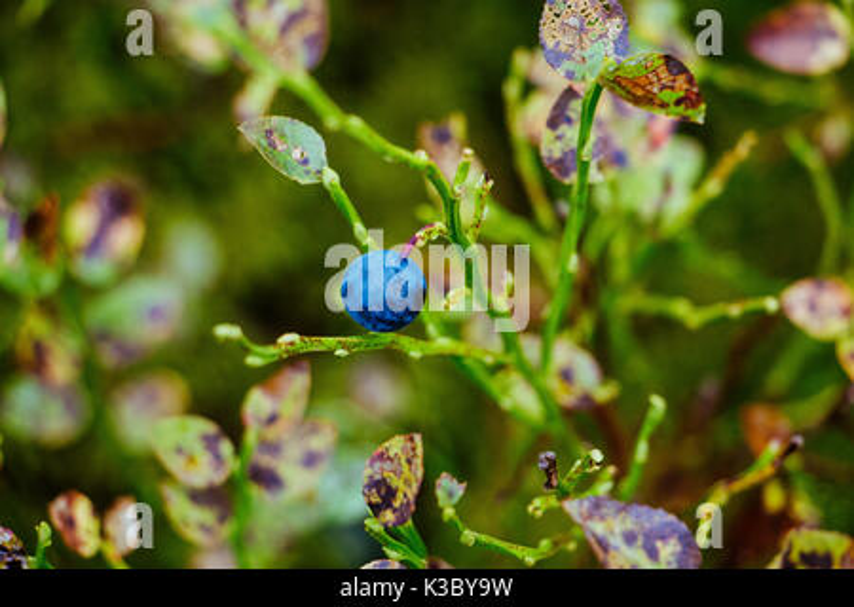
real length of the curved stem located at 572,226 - 3 centimeters
